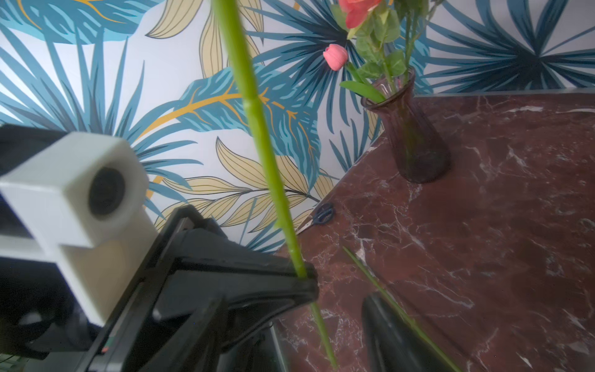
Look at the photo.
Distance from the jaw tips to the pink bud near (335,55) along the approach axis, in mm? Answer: 374 millimetres
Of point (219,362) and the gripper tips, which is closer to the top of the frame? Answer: the gripper tips
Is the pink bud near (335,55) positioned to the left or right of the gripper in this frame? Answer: right
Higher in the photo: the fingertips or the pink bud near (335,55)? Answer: the pink bud near (335,55)
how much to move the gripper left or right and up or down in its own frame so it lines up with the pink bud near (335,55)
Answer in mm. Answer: 75 millimetres to the right, 112 millimetres up
